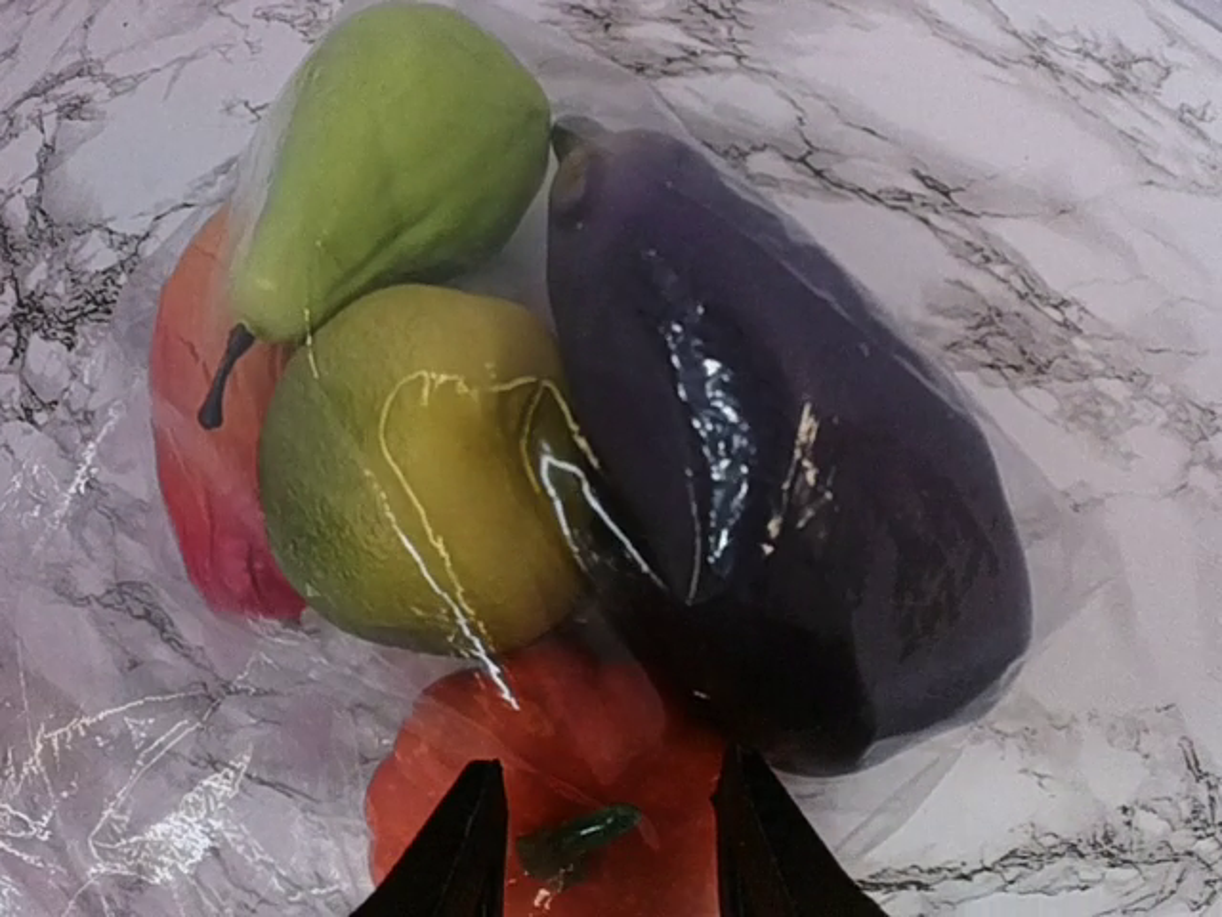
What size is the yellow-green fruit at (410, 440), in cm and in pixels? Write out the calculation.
True span ≈ 6.0 cm
Edges: (395, 288), (433, 653)
Span in pixels = √((433 - 395)² + (653 - 288)²) = 367 px
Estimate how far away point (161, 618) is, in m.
0.169
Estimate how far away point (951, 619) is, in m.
0.090
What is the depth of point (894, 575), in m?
0.088
